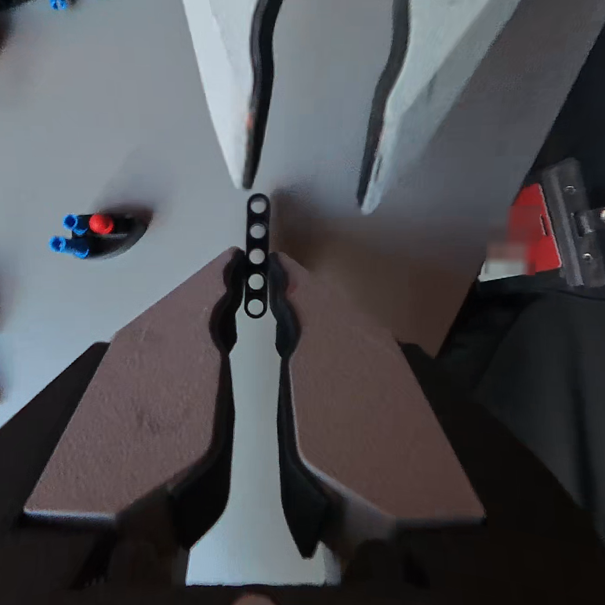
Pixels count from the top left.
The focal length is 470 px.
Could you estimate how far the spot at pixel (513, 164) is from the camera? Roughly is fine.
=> The camera depth at the spot at pixel (513, 164) is 16 cm.
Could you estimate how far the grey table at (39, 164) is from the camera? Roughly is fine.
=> The camera depth at the grey table at (39, 164) is 16 cm.
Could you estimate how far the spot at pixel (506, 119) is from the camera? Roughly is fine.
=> The camera depth at the spot at pixel (506, 119) is 16 cm.
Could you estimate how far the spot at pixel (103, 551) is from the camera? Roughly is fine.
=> The camera depth at the spot at pixel (103, 551) is 6 cm.
